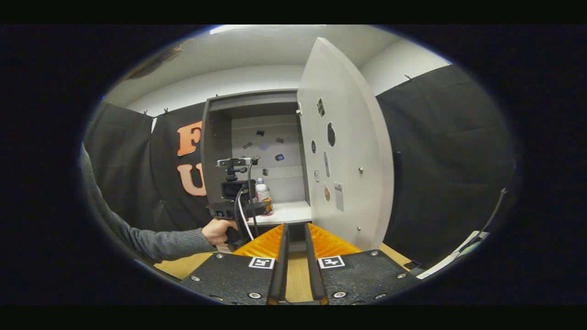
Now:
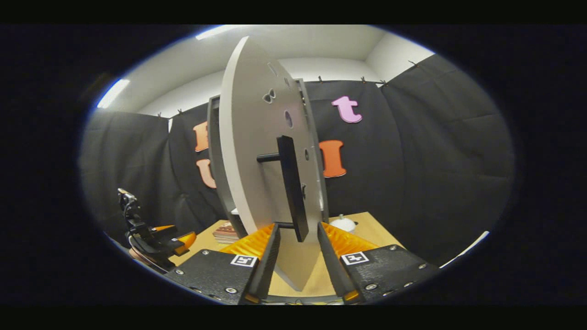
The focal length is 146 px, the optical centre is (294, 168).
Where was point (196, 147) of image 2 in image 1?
[179, 151]
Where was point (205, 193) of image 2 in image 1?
[184, 200]
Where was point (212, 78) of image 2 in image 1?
[203, 79]
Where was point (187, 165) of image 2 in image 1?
[167, 169]
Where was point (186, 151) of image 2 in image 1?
[167, 154]
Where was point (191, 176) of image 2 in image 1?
[171, 181]
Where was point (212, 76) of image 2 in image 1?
[203, 77]
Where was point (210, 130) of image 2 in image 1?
[204, 133]
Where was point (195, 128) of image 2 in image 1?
[179, 130]
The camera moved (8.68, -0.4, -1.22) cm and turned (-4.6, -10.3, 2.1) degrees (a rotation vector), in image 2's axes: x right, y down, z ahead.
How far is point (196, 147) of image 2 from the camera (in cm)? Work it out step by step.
In image 1: (179, 151)
Lens distortion: too large to triangulate
Estimated depth: about 105.7 cm
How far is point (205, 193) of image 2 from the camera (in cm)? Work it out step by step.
In image 1: (184, 200)
Lens distortion: too large to triangulate
Estimated depth: about 108.4 cm
